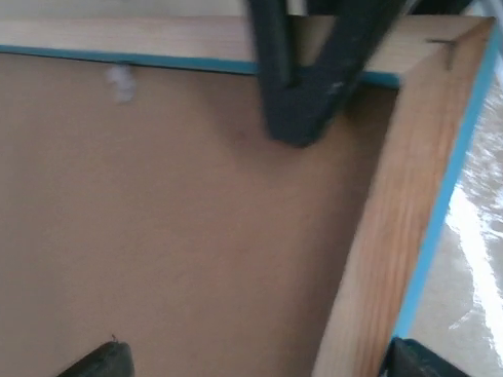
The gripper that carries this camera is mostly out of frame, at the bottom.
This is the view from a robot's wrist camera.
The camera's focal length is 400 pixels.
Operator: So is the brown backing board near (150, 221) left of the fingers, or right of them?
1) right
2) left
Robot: 2
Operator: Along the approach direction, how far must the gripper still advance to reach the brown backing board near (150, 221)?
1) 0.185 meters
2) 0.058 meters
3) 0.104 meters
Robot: 2
